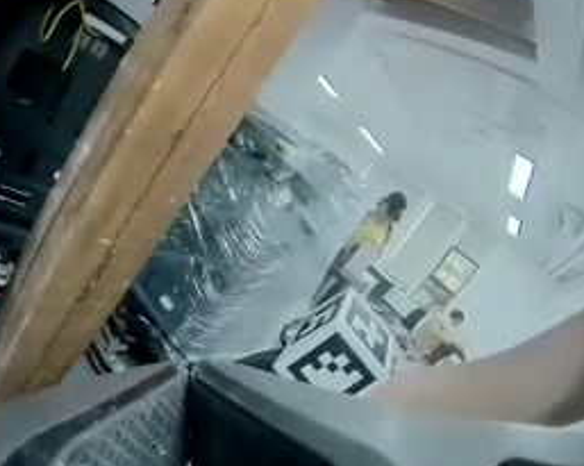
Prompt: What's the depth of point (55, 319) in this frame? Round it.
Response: About 50 cm

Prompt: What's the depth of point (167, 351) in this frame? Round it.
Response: About 112 cm

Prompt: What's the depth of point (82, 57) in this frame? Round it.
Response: About 77 cm

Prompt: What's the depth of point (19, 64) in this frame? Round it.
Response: About 66 cm

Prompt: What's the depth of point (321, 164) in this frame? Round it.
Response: About 100 cm

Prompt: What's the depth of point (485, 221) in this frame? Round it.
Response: About 437 cm

